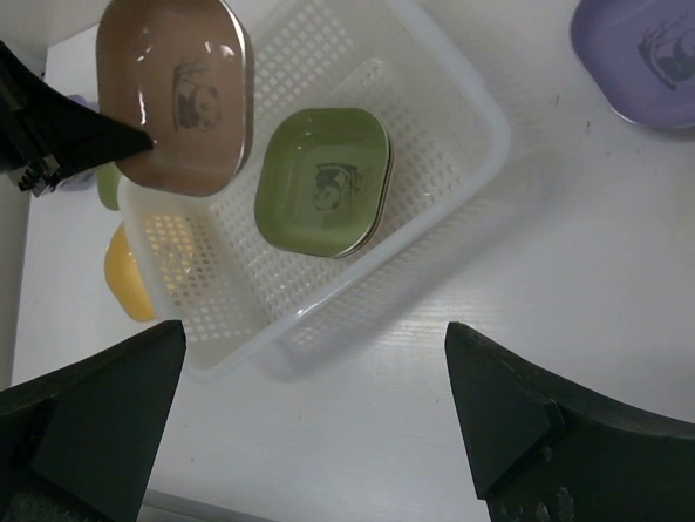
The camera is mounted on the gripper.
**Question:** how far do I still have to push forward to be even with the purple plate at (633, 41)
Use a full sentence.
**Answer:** The approach-axis offset between the TCP and the purple plate at (633, 41) is 12.0in.

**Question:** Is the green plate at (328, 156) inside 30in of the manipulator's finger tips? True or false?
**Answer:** True

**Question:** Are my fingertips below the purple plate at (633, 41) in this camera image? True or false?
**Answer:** True.

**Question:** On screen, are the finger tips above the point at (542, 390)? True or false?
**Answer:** True.

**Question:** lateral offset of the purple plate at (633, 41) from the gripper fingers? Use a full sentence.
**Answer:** With respect to the gripper tips, the lateral displacement of the purple plate at (633, 41) is 9.9in to the right.

